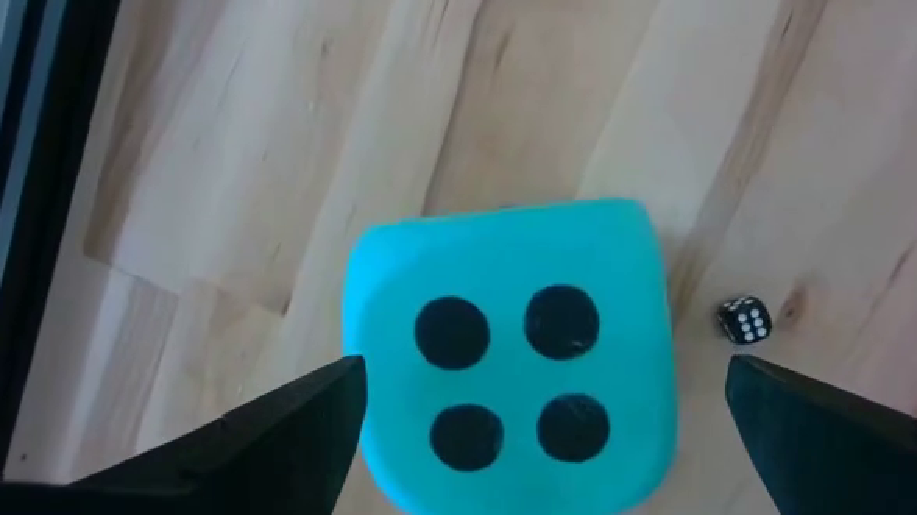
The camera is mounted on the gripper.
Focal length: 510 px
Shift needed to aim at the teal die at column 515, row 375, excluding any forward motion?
Left 0.007 meters; down 0.004 meters
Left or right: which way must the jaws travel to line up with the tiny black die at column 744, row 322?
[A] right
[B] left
[A] right
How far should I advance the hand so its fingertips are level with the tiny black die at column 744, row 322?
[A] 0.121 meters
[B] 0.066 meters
[B] 0.066 meters
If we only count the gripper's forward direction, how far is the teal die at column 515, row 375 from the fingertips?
0.006 meters
